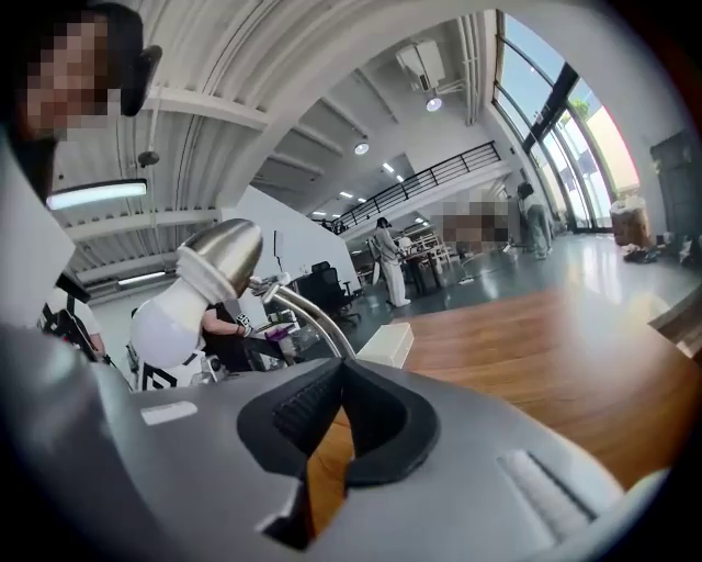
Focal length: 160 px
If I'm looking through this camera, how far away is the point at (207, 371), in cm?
Approx. 15 centimetres.
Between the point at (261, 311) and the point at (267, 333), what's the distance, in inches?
Approx. 49 inches.
